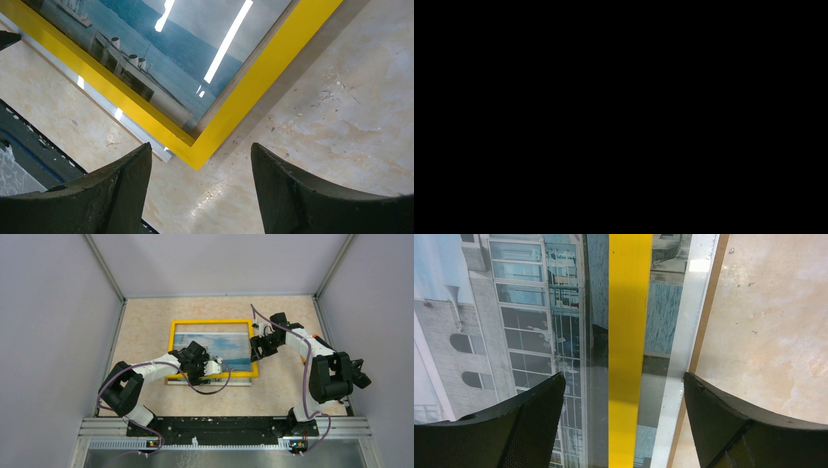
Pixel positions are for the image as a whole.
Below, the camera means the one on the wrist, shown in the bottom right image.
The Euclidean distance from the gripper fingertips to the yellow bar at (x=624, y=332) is 0.042 m.
